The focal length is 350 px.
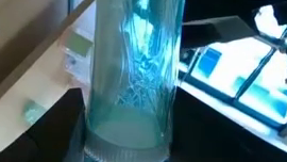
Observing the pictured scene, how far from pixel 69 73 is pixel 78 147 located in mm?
389

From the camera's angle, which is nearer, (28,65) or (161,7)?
(161,7)

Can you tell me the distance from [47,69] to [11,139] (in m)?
0.093

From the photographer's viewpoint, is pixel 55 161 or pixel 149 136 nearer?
pixel 55 161

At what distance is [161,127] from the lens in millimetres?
96

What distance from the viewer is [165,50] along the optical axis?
0.094m

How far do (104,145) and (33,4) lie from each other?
32.2 cm

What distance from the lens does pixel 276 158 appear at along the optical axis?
0.225 ft

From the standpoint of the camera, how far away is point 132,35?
0.295 feet

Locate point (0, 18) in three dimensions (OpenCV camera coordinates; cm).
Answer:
(-14.5, -6.3, 33.0)

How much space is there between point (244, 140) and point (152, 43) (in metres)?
0.033

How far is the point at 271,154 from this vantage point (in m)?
0.070

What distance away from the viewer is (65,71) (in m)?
0.438

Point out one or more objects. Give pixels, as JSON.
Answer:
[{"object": "clear teal bottle", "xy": [137, 33]}]

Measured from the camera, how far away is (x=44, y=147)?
0.219 feet

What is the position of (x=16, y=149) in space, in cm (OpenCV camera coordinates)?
(-2.5, 1.3, 6.5)

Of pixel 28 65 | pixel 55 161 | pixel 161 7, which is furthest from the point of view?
pixel 28 65

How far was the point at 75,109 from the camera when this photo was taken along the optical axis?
0.088 meters
